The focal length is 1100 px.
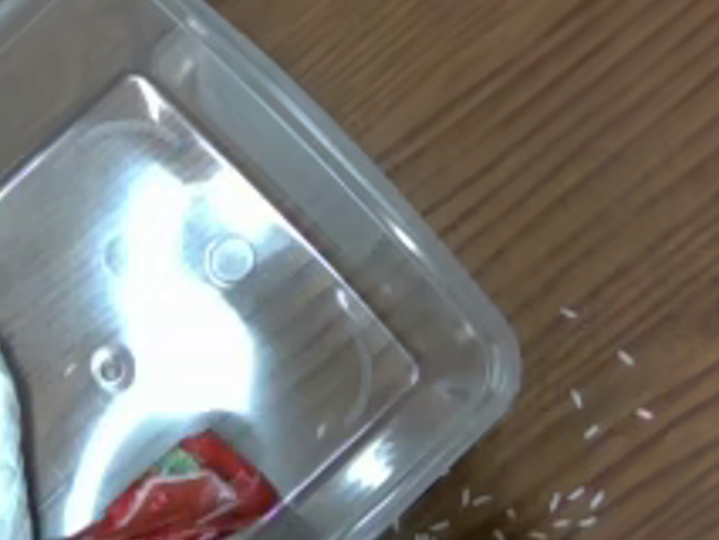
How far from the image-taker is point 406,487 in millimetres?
313

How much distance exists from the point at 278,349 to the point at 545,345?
98mm

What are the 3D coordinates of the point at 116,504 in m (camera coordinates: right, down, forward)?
(-0.086, 0.083, 0.378)

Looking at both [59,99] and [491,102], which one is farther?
[491,102]

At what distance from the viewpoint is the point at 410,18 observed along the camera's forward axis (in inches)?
17.30

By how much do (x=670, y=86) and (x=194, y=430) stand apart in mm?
220

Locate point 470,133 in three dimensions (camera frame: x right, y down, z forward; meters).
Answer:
(0.040, -0.051, 0.435)

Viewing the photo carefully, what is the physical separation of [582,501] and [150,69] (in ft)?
0.731

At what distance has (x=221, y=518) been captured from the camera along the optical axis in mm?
381

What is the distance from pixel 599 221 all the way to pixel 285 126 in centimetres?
16.3

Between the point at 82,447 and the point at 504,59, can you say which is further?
the point at 504,59

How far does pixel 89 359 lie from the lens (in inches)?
15.71

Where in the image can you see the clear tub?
[403,288]

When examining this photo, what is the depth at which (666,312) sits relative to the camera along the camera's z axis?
0.433 metres

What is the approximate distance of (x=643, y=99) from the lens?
44.4 centimetres

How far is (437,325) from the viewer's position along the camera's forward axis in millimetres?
342

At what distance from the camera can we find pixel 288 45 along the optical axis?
1.422 feet
